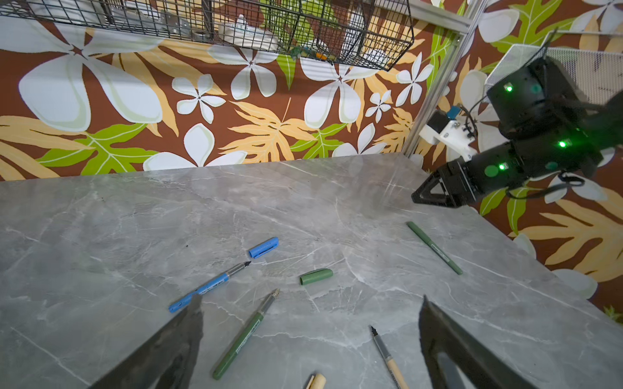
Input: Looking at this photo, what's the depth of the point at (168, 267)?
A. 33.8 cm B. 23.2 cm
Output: A. 33.8 cm
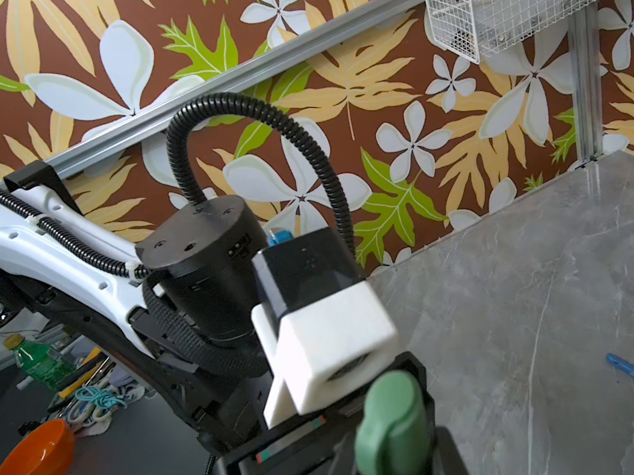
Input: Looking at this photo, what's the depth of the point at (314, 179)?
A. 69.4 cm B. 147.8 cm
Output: A. 69.4 cm
